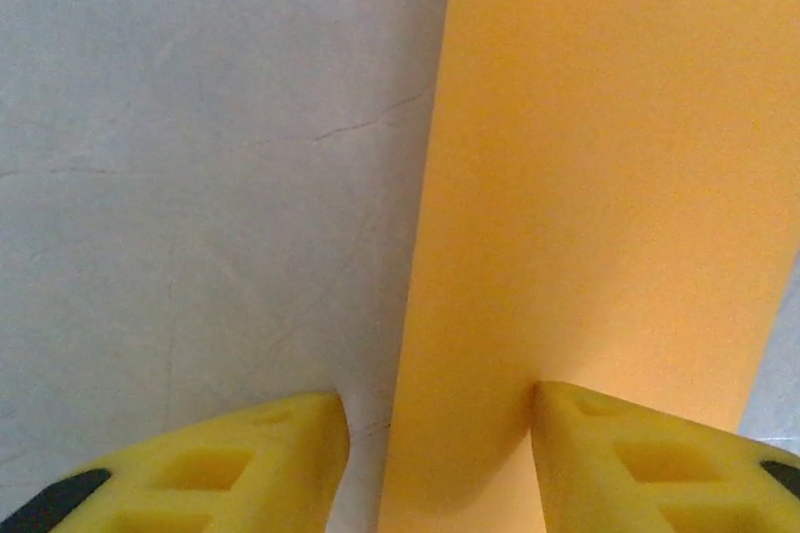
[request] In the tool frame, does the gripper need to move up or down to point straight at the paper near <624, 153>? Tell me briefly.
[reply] You'd move up.
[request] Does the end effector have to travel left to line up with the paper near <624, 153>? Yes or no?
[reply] no
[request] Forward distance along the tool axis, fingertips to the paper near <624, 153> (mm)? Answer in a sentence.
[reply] To be level with the paper near <624, 153>, the gripper must still advance 18 millimetres.
